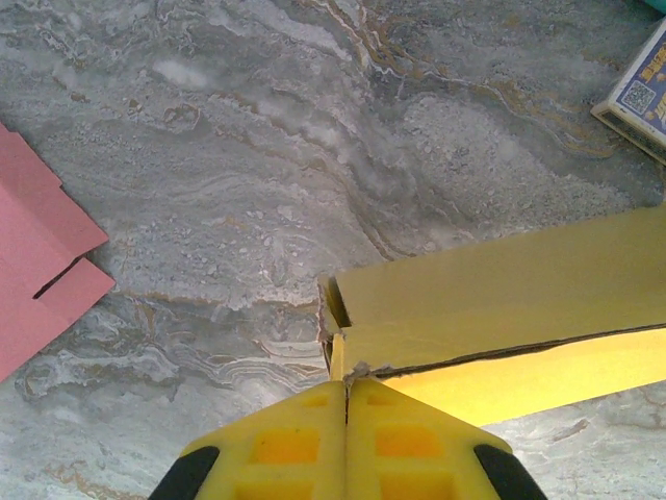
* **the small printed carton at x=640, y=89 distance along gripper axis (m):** 0.170
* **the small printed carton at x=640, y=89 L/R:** right
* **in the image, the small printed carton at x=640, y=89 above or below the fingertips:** above
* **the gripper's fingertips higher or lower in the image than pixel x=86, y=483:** higher
